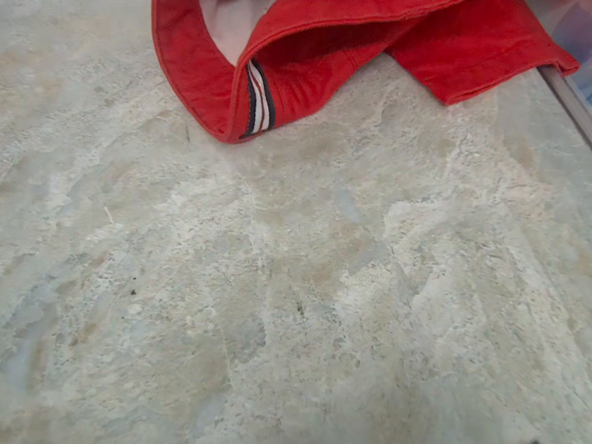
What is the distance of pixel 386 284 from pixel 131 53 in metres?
0.220

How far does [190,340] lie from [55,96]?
174mm

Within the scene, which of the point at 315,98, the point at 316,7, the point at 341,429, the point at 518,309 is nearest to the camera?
the point at 341,429

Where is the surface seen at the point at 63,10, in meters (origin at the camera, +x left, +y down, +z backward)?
(0.159, -0.138, -0.304)

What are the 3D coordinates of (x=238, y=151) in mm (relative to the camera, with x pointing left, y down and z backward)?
(32, -37, -234)

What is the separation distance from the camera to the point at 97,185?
0.225 meters

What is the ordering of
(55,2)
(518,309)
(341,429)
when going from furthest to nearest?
1. (55,2)
2. (518,309)
3. (341,429)

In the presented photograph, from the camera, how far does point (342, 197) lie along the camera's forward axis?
214 millimetres

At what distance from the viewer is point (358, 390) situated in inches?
6.43

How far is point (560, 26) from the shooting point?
1.045 ft

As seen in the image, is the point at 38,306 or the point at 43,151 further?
the point at 43,151

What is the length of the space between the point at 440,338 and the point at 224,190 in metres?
0.133

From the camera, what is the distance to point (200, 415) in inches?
6.42

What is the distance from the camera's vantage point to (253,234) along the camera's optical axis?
8.08 inches

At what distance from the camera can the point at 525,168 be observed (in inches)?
8.63

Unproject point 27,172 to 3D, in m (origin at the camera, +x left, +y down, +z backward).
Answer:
(0.142, -0.024, -0.232)

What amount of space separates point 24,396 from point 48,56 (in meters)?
0.203

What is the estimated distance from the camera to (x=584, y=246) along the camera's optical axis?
192mm

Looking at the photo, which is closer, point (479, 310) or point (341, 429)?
point (341, 429)

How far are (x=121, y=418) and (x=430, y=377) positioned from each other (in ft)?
0.426

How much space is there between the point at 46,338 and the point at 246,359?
88 millimetres

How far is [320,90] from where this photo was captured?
0.237 m
